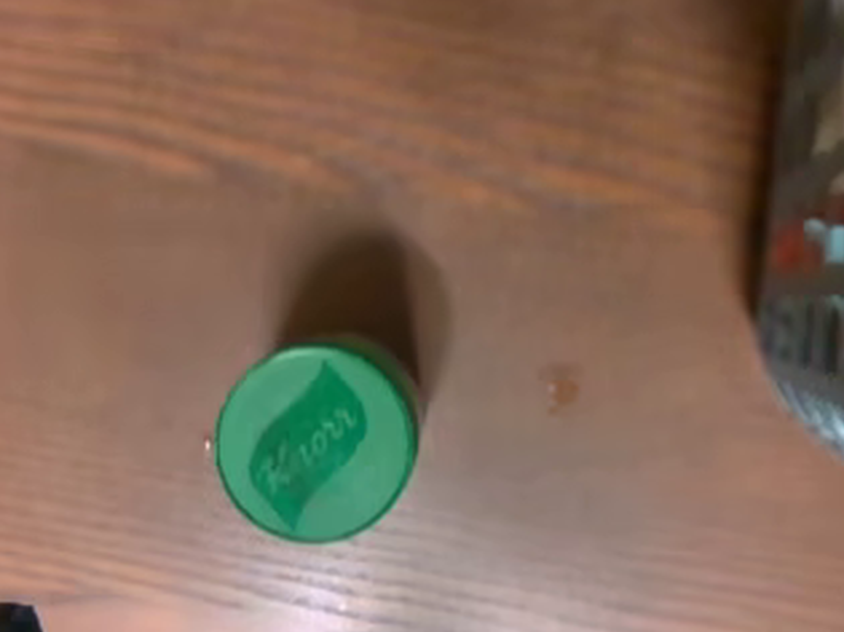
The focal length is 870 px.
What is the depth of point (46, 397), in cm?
36.4
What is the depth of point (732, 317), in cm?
36.9
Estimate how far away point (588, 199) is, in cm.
36.5
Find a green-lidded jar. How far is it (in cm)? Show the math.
Pixel: (320, 411)
Edge pixels: (215, 441), (416, 441)
Span in the image = 416 - 215 = 201 px
True span ≈ 6.5 cm
Distance from the camera = focal length · true span / span in the image = 870 · 6.5 / 201 = 28.1 cm
